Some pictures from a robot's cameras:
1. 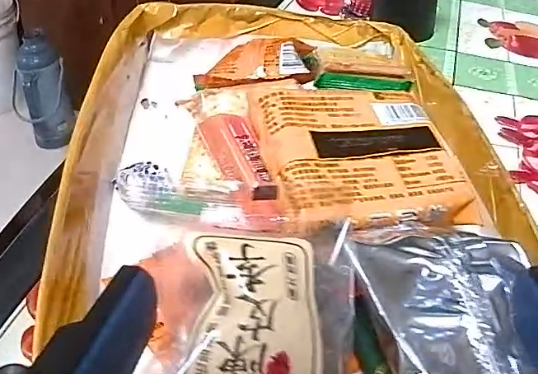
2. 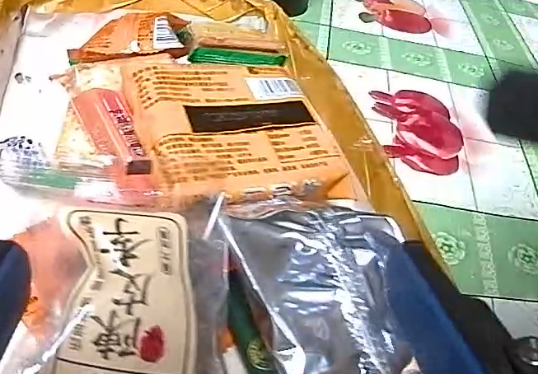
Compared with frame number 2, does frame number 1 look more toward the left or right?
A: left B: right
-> A
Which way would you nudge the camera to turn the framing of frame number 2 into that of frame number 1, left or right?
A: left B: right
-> A
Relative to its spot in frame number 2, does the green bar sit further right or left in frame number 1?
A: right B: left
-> A
